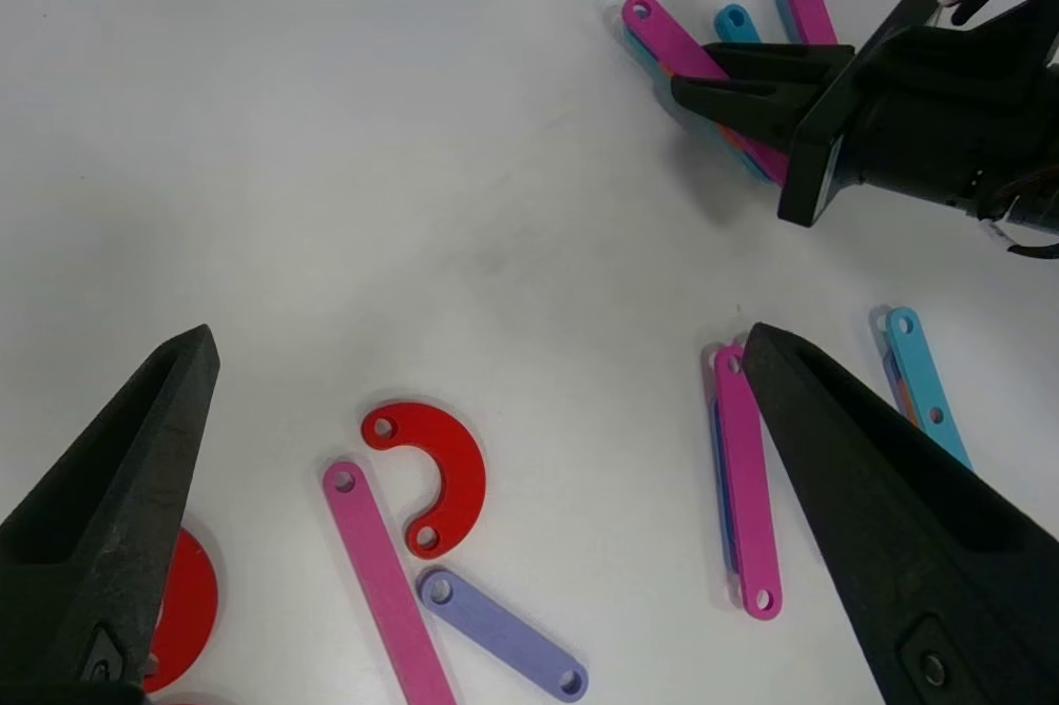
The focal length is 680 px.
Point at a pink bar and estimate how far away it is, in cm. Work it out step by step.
Pixel: (740, 423)
Endpoints: (729, 347), (764, 619)
Size in the image = sqrt((764 - 729)^2 + (619 - 347)^2) = 274 px
Actual size ≈ 13.0 cm
Distance from the camera = focal length * actual size / size in the image = 680 * 13.0 / 274 = 32.3 cm
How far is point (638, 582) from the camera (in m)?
0.316
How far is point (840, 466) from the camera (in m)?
0.095
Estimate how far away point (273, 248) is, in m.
0.301
